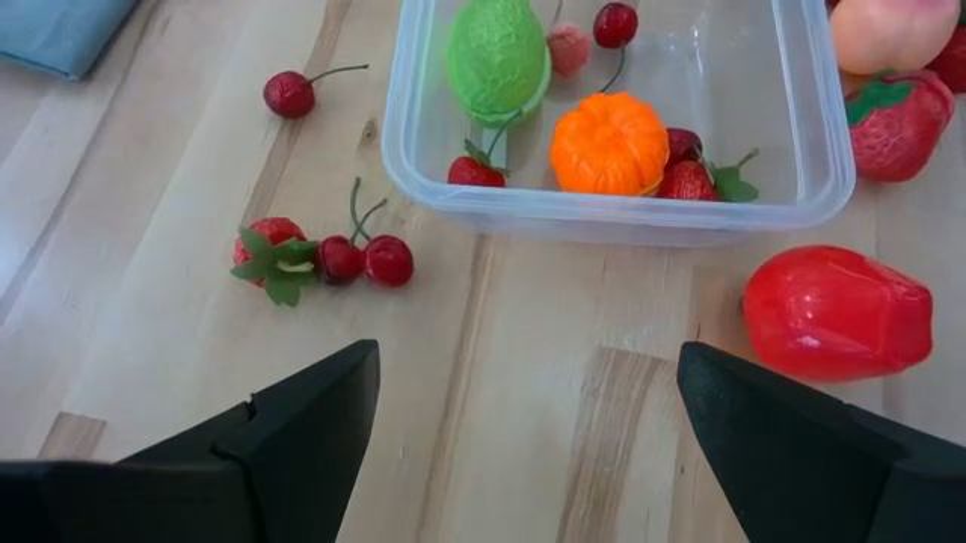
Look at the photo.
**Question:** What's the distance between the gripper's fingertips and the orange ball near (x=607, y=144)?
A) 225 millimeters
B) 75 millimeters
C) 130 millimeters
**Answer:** C)

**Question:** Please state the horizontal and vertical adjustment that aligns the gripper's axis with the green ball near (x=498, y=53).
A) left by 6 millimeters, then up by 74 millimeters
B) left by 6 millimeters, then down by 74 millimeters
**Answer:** A)

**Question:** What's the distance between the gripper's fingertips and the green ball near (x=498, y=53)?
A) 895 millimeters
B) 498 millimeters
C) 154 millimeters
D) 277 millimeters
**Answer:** C)

